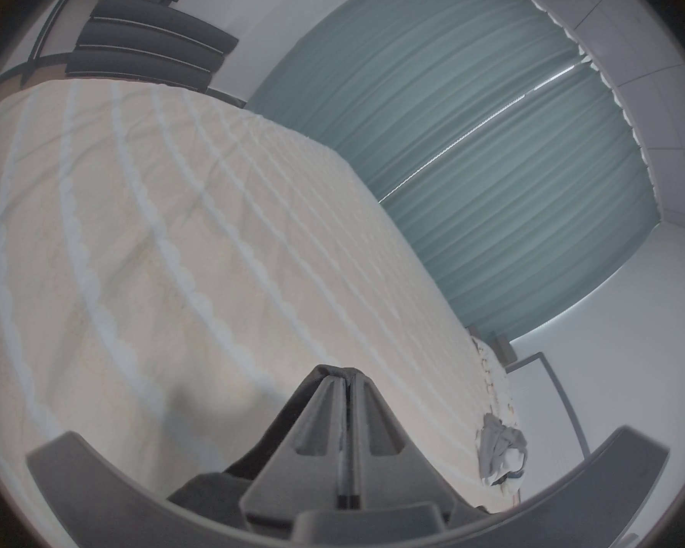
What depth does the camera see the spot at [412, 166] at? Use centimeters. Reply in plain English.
From the viewpoint of this photo, the spot at [412, 166] is 129.5 cm away.
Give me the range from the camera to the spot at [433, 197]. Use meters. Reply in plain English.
The camera is separated from the spot at [433, 197] by 1.324 m.
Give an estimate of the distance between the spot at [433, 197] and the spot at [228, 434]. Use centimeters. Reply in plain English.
Measured point to point, the spot at [433, 197] and the spot at [228, 434] are 157.9 cm apart.
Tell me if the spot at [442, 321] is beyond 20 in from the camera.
yes
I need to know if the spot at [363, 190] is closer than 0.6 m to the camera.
no
